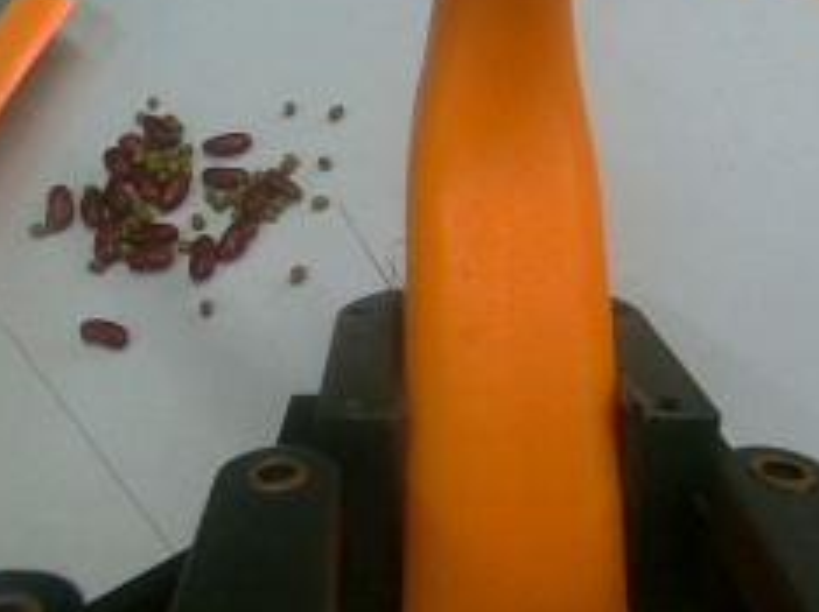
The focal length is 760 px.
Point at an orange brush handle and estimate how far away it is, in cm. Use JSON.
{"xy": [516, 606], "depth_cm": 7.4}
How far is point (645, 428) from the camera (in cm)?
7.6
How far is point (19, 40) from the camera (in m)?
0.249
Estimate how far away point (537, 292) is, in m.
0.086
